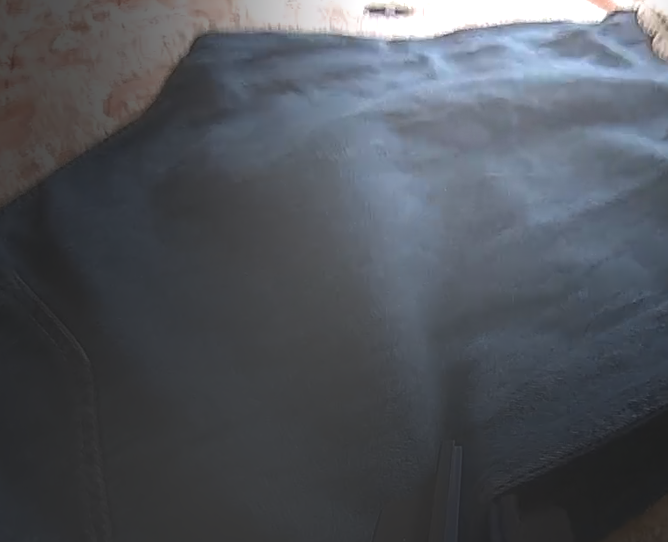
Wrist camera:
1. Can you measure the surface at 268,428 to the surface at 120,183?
Approximately 4.5 in.
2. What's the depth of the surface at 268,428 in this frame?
Approximately 5.0 in.
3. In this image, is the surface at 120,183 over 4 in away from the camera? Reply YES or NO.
YES.
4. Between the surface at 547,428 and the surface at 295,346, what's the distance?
Approximately 2.7 in.
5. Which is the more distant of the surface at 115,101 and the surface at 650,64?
The surface at 115,101.
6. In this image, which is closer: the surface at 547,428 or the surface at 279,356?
The surface at 547,428.
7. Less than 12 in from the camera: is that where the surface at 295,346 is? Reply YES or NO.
YES.
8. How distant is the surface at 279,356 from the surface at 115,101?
Approximately 7.6 in.
